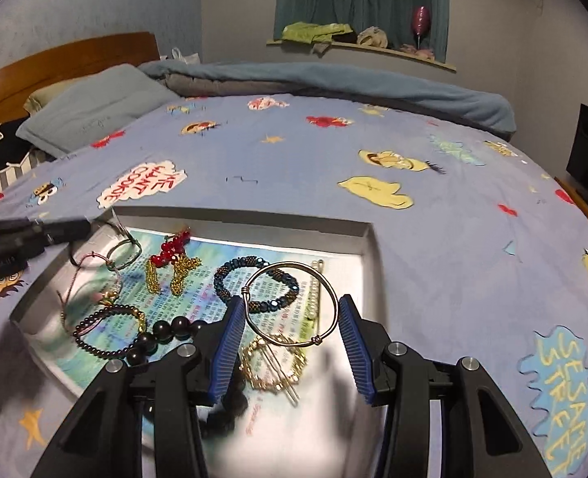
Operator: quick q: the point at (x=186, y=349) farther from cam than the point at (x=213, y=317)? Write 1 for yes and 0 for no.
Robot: 0
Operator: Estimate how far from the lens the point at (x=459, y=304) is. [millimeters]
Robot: 168
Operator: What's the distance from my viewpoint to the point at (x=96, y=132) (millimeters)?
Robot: 566
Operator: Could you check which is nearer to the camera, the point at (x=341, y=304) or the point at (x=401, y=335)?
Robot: point at (x=341, y=304)
